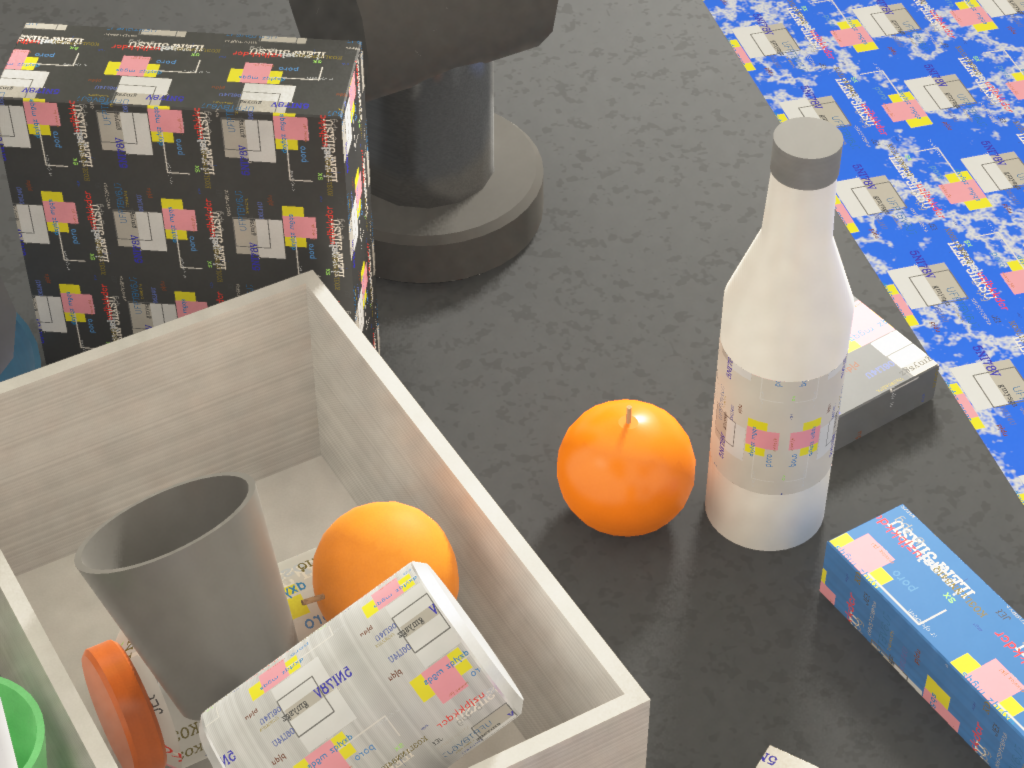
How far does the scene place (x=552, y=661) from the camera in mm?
886

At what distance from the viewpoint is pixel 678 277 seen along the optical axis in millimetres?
1193

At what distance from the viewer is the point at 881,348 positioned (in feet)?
3.645

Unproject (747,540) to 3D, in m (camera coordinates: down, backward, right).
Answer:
(0.077, -1.039, 0.116)

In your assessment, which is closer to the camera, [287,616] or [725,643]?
[287,616]

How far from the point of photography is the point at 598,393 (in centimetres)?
112.4

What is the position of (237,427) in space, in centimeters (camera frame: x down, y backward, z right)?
(2.2, -104.1, -13.6)

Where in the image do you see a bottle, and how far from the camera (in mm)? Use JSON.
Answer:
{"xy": [782, 353], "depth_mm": 951}

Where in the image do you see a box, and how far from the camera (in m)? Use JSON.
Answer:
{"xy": [183, 175], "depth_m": 0.992}

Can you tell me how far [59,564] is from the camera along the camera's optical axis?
103.1 centimetres

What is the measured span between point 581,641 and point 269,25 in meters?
0.656

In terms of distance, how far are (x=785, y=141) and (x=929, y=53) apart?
6.866 ft

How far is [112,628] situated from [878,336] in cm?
42.6

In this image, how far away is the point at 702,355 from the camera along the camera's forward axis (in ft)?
3.757

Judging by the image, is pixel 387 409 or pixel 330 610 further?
pixel 387 409

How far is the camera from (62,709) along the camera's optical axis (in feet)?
2.717

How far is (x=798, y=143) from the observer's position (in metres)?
0.901

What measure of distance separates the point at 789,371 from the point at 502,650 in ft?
0.595
